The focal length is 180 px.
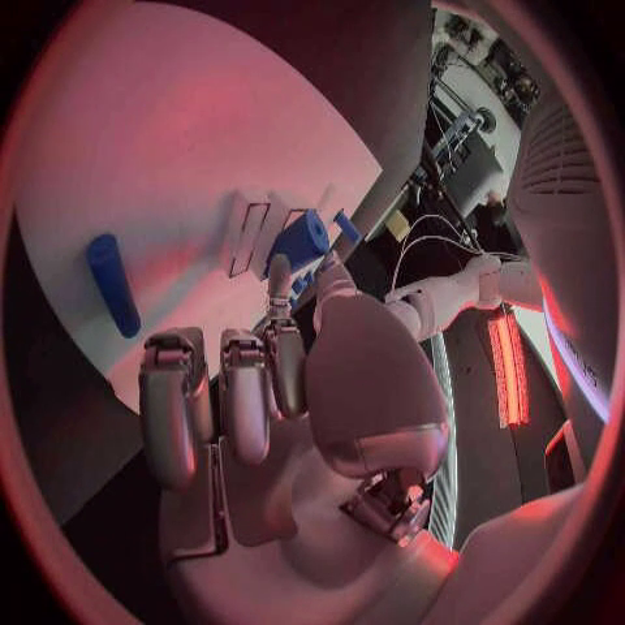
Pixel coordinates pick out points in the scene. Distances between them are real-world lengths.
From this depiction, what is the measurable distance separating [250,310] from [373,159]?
251 mm

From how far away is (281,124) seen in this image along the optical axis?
8.0 cm

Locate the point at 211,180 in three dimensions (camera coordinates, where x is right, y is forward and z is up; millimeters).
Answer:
(-51, 74, 55)

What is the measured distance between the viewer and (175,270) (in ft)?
0.301

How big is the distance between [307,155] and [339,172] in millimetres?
65

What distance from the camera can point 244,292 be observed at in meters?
0.193

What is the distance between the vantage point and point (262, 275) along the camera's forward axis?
0.158 m

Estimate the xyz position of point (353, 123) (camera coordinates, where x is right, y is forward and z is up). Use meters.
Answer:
(0.040, 0.121, 0.137)

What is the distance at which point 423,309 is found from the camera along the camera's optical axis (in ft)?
1.068

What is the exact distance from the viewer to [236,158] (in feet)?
0.250

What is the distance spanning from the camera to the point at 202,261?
10.8 cm

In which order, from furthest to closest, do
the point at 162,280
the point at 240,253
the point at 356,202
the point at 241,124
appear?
1. the point at 356,202
2. the point at 240,253
3. the point at 162,280
4. the point at 241,124

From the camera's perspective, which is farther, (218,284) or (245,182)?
(218,284)

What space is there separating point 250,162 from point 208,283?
8.4cm

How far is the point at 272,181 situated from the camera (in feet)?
0.362

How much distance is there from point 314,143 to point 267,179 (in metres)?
0.045

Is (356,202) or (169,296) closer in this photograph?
(169,296)

